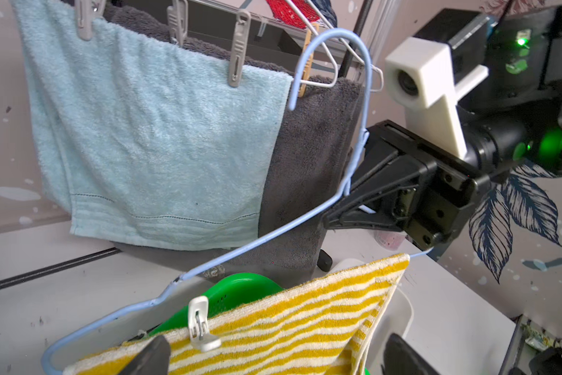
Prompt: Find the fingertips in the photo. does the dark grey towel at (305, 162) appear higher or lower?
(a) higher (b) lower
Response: a

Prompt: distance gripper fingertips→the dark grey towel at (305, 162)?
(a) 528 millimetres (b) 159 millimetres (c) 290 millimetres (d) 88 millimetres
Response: c

